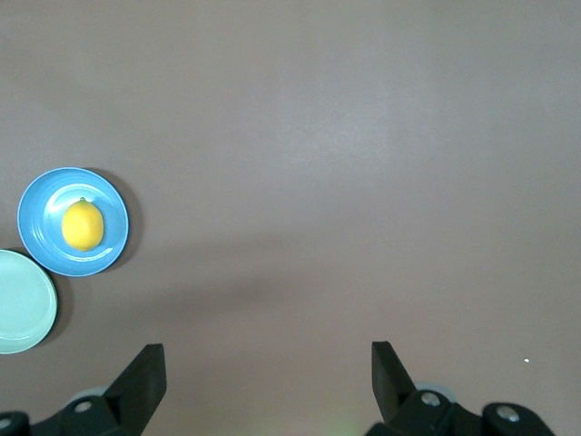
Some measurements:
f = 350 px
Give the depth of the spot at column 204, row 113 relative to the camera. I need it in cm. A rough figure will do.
62 cm
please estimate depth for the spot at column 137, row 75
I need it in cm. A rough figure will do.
62 cm
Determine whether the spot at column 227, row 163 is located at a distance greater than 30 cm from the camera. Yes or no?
yes
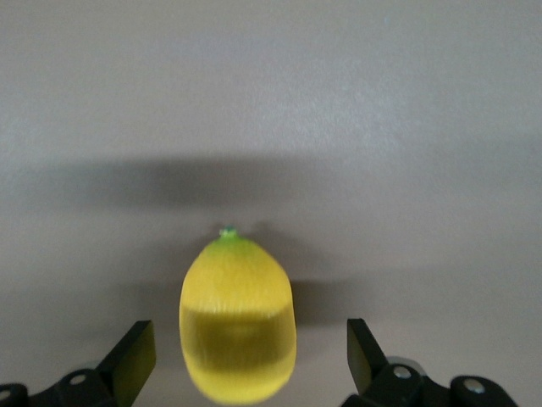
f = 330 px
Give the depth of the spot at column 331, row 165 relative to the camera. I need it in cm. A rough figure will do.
19 cm
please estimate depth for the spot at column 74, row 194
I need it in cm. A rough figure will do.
19 cm
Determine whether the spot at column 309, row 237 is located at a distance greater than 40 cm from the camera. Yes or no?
no
